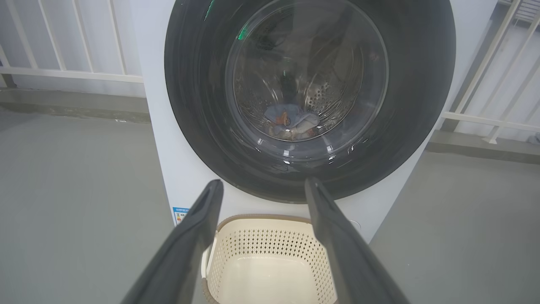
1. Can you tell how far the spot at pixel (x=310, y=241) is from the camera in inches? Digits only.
21.0
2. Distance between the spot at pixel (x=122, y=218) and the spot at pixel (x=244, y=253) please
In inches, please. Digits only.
15.3
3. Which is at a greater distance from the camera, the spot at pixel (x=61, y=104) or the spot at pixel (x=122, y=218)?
spot at pixel (x=61, y=104)
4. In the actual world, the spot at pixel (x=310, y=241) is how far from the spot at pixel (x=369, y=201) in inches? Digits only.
7.2
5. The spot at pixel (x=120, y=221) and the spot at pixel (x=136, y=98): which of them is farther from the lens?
spot at pixel (x=136, y=98)
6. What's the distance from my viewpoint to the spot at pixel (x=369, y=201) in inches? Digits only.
20.2
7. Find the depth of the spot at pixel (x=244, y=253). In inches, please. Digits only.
21.6
